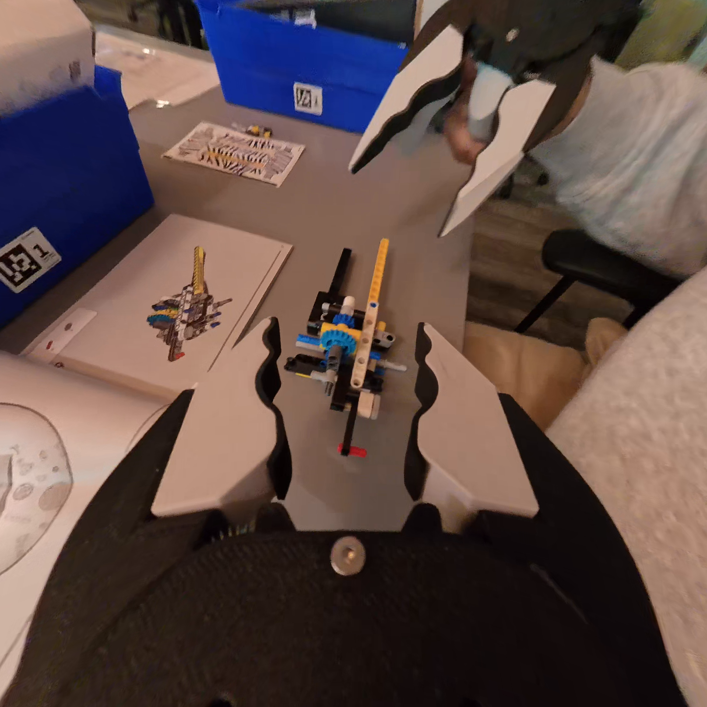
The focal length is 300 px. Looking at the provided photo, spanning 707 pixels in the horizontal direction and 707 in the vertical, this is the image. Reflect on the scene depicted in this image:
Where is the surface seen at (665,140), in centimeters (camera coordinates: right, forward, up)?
(23.1, 22.0, 15.8)

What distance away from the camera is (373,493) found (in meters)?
0.184

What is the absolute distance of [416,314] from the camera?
0.269m

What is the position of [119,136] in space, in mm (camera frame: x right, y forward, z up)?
(-191, 242, 177)

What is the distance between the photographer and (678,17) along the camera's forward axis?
8.885 ft

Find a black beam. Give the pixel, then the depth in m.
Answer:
[340,267], 0.273 m

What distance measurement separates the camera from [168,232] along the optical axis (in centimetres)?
28.3

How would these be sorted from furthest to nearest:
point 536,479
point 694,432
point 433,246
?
point 433,246 > point 694,432 > point 536,479

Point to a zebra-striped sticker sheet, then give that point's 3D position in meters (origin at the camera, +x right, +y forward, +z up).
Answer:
[233, 152], at (-0.153, 0.379, 0.256)

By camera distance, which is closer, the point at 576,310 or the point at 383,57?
the point at 383,57

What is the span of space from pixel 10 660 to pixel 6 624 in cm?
1.3

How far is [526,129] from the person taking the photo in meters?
0.180

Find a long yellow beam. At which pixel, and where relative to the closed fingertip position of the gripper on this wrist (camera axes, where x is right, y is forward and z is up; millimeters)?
[378, 275], offset (22, 102, 52)

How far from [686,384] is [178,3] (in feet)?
9.895

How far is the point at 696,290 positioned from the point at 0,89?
0.431 meters

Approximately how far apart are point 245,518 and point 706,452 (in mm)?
214

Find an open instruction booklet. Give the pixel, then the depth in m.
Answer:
(172, 306), 0.237 m

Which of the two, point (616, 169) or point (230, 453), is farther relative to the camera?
point (616, 169)

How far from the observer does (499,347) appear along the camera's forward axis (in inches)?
12.15

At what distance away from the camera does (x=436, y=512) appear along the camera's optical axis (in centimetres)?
6.0

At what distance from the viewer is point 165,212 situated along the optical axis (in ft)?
0.988

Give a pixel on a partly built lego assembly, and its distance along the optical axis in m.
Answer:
[346, 344], 0.174 m
